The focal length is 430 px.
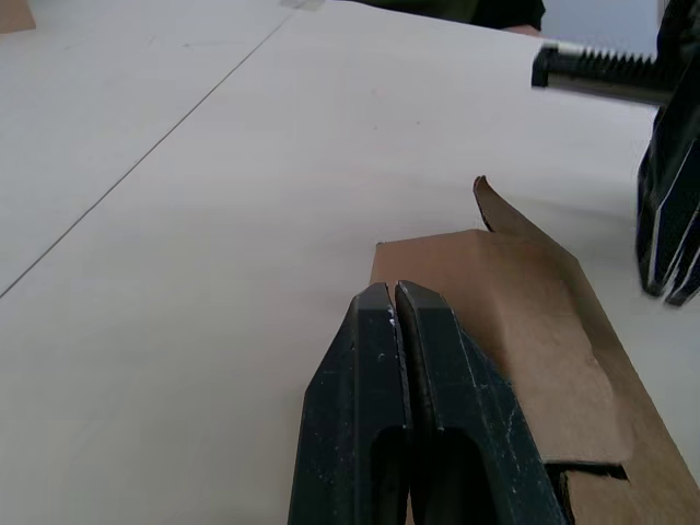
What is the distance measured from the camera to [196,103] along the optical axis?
0.325 metres

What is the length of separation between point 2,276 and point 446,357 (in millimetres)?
216

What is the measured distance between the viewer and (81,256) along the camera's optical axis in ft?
0.689

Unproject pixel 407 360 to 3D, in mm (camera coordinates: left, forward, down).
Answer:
(-9, 71, 16)

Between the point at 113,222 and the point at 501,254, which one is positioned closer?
the point at 501,254

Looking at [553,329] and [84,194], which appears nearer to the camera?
[553,329]

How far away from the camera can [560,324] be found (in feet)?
0.304

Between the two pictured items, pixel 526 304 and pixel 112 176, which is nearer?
pixel 526 304

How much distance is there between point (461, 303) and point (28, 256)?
20.9cm

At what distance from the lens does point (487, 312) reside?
0.305ft

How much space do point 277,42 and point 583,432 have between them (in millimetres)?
454

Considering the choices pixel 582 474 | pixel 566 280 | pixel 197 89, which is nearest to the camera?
pixel 582 474

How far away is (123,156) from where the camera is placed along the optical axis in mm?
269

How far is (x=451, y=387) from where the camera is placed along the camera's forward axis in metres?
0.061

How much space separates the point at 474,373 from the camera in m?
0.065

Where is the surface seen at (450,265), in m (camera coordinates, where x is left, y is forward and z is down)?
(-0.024, 0.106, 0.001)

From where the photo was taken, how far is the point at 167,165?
10.51 inches

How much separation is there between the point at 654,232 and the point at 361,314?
6.8 cm

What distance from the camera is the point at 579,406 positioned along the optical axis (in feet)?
0.261

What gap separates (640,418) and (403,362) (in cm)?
5.4

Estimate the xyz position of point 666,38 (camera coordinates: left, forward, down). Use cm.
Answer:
(-10.6, 14.3, -7.5)

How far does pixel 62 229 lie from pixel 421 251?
199mm

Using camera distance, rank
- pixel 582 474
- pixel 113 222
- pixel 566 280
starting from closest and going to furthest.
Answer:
pixel 582 474 → pixel 566 280 → pixel 113 222
